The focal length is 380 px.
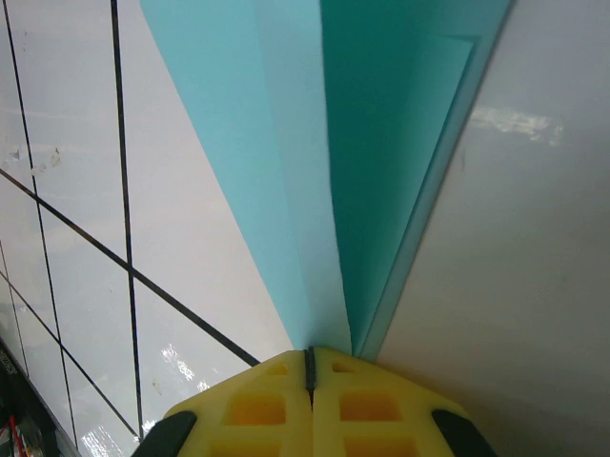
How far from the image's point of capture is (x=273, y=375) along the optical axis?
0.251 feet

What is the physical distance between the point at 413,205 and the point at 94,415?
252 mm

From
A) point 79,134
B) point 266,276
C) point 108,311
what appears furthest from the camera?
point 108,311

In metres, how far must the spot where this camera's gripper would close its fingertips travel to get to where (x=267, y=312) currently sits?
0.020

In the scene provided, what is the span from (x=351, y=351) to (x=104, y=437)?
223mm

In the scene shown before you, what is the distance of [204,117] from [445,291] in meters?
0.073

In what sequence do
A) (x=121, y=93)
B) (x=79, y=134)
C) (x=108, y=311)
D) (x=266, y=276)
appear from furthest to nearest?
1. (x=108, y=311)
2. (x=79, y=134)
3. (x=121, y=93)
4. (x=266, y=276)

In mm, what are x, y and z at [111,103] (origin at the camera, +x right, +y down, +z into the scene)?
(-66, -45, 129)

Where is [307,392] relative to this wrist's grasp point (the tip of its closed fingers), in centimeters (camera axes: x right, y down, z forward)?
(-0.2, -0.5, -2.4)

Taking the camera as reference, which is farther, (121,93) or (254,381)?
(121,93)

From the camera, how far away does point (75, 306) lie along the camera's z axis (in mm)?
204

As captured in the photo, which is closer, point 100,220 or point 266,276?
point 266,276

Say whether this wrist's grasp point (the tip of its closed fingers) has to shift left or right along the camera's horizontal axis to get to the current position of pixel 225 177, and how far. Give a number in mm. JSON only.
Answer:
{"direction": "left", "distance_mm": 23}

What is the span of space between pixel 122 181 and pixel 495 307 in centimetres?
12.7

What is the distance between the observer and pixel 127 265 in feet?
0.494

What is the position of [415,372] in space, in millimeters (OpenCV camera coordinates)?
(23, 29, 77)

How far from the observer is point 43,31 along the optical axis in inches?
5.88

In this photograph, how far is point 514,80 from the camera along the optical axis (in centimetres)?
5.4

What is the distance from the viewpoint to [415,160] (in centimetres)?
6.4

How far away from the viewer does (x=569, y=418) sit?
0.198ft

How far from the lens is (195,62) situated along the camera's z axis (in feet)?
0.314

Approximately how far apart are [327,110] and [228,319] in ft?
0.236

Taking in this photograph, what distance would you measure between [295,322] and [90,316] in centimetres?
14.9

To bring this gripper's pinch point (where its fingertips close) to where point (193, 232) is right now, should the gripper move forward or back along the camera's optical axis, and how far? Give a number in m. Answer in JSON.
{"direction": "forward", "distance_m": 0.023}

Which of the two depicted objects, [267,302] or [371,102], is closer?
[371,102]

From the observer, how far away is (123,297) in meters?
0.160

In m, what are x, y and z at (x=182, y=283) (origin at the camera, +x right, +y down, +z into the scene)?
(-0.041, 0.017, 0.127)
